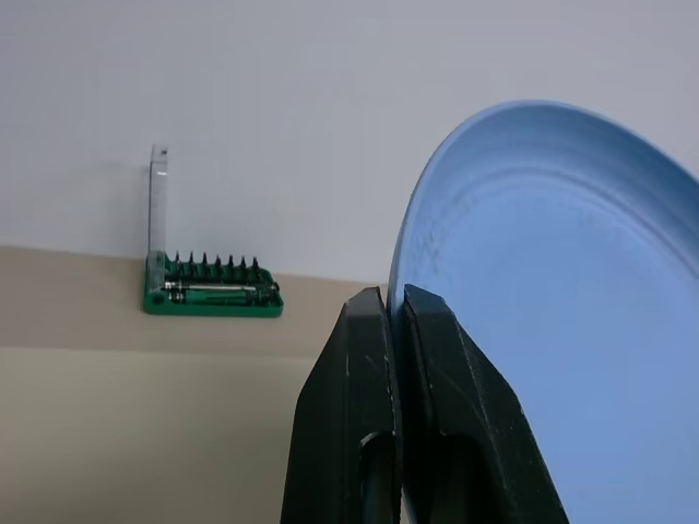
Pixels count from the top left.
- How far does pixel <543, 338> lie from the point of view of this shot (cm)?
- about 13.9 cm
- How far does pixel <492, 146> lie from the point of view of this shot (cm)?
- about 14.8 cm
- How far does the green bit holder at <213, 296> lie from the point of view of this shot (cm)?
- about 49.8 cm
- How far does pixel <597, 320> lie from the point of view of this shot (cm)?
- about 15.6 cm
